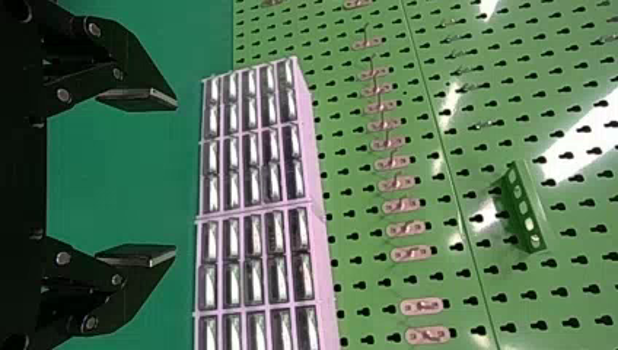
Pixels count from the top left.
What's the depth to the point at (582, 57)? 0.687 metres
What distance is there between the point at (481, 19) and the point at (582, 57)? 0.234 metres
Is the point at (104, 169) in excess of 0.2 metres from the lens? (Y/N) Y
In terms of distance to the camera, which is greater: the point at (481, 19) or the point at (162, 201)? the point at (481, 19)
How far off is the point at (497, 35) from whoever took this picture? 0.752 metres
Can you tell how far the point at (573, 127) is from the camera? 0.642 metres
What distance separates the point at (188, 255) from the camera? 0.558 metres
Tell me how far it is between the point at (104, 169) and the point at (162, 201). 0.124 metres
